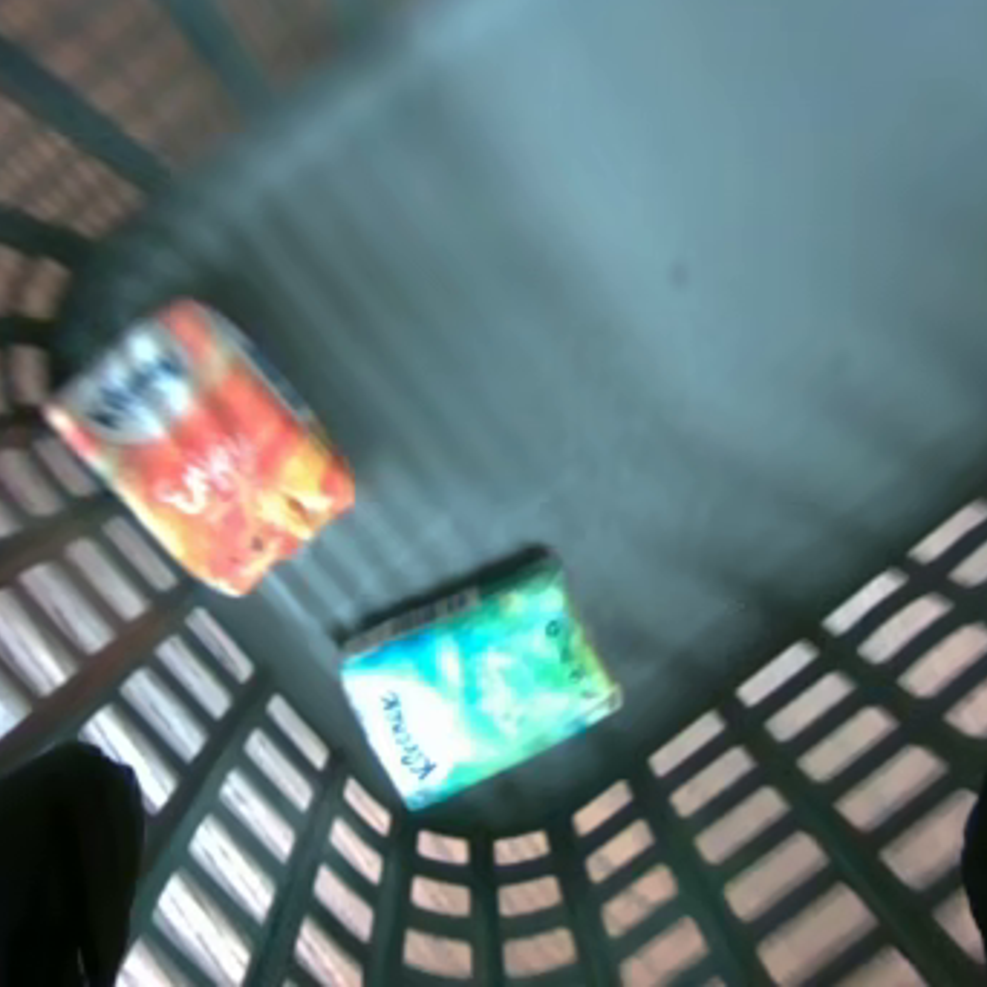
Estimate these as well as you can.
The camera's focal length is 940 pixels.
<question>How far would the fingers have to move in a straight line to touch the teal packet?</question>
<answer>~19.3 cm</answer>
